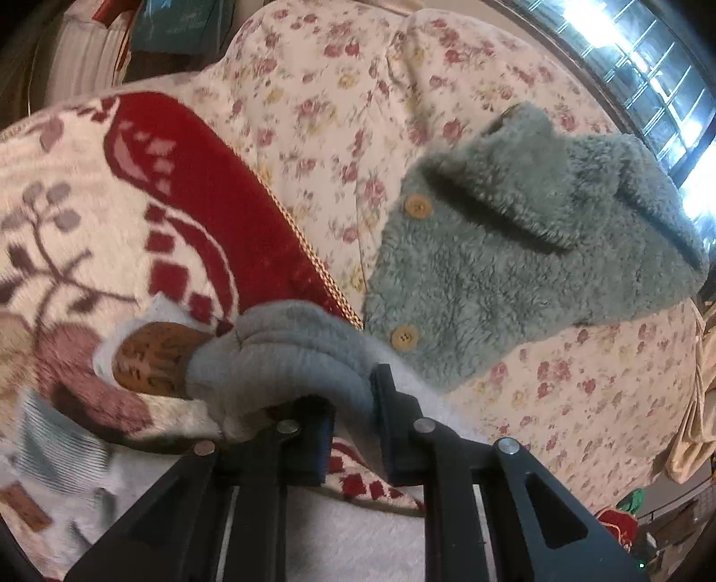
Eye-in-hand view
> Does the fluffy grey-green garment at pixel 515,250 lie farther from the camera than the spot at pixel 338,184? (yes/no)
No.
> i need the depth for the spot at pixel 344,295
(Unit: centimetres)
28.2
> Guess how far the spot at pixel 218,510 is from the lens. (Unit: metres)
0.049
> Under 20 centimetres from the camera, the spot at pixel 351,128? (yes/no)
No.
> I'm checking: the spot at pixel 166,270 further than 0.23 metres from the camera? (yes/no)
No.
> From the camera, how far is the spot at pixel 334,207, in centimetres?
27.2
